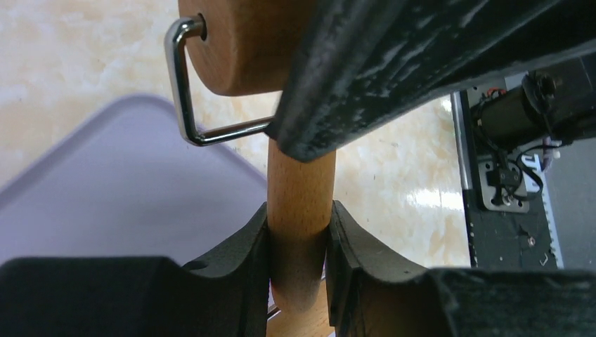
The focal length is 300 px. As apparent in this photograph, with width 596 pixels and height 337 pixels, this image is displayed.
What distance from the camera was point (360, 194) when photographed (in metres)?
0.289

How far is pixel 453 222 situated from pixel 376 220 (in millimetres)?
93

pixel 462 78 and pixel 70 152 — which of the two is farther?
pixel 70 152

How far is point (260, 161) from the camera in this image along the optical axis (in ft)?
0.870

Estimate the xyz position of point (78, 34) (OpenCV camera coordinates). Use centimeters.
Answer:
(-18.1, -10.8, 24.2)

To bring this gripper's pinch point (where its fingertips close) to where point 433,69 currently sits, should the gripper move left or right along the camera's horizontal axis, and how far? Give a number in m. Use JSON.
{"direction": "right", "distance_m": 0.019}

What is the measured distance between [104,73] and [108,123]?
4.5cm

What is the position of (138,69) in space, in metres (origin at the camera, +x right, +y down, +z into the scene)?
(-0.137, -0.082, 0.251)

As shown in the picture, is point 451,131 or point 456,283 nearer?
point 456,283

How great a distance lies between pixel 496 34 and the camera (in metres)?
0.044

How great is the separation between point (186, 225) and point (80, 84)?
0.450 feet

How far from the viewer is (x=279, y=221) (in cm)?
11.0

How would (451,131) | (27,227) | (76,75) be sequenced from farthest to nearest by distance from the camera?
(451,131), (76,75), (27,227)

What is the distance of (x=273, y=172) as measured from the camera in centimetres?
10.7

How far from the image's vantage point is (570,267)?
0.345 m

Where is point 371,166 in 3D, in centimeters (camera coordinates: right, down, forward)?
(6.8, -0.2, 30.1)

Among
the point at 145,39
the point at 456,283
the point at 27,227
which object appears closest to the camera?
the point at 456,283

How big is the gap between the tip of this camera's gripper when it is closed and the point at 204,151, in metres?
0.132

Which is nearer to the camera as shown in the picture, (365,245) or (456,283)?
(456,283)

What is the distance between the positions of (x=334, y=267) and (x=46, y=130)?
23.6 cm

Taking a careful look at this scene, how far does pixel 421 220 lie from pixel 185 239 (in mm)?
220

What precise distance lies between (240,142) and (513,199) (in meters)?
0.307

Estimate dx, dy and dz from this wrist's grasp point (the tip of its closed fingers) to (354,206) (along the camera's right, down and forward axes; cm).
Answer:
(4.8, 1.6, 13.4)

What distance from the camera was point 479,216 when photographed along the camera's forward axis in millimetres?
328

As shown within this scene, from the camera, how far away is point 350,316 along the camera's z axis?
0.232 feet

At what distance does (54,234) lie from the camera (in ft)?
0.661

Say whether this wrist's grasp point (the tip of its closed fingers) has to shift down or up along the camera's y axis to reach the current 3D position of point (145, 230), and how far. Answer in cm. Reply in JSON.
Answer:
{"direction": "down", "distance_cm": 2.6}
